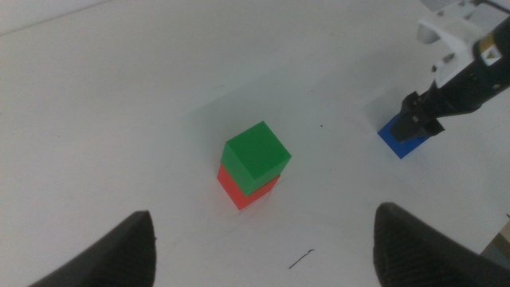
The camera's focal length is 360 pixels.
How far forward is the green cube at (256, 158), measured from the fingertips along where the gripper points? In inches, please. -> Roughly 8.8 in ahead of the tips.
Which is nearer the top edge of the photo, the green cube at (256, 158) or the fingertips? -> The green cube at (256, 158) is closer to the top edge than the fingertips.
